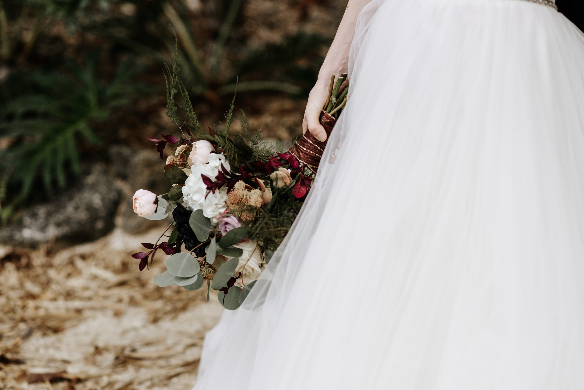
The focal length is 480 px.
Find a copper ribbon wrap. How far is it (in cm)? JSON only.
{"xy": [312, 144], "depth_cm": 83.6}
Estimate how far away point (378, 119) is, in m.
0.733
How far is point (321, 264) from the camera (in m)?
0.710
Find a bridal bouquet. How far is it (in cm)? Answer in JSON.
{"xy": [226, 197], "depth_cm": 76.6}
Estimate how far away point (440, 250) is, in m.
0.675
